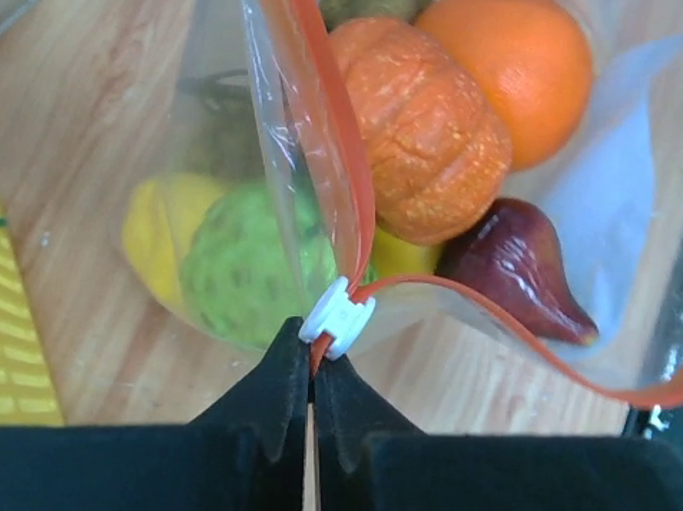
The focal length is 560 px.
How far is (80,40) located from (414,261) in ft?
0.980

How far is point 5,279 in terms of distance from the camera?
0.295 m

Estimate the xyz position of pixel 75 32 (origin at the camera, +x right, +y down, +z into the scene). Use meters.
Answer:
(-0.180, -0.151, 0.369)

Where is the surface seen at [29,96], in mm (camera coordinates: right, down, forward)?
(-206, -105, 358)

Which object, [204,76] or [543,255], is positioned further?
[204,76]

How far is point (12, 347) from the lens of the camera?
0.882 ft

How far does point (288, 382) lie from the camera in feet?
0.325

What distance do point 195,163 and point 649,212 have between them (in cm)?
27.4

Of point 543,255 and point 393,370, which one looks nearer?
point 543,255

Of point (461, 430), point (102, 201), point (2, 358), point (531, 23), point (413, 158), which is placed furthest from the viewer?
point (102, 201)

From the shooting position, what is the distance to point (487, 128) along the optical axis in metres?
0.170

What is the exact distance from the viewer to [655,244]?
33.5cm

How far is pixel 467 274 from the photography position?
20.2 centimetres

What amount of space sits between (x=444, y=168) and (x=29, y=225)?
28.2 cm

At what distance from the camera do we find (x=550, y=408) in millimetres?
312

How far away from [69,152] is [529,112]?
0.935ft

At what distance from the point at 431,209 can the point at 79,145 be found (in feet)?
0.889

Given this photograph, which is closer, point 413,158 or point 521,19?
point 413,158

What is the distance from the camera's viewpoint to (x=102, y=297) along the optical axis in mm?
327

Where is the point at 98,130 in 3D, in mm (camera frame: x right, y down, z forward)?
(-157, -80, 352)

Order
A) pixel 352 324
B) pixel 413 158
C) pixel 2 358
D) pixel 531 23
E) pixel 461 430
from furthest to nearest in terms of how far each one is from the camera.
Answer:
1. pixel 461 430
2. pixel 2 358
3. pixel 531 23
4. pixel 413 158
5. pixel 352 324

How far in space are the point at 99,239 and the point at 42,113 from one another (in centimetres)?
9.8

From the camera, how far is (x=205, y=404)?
0.312 meters
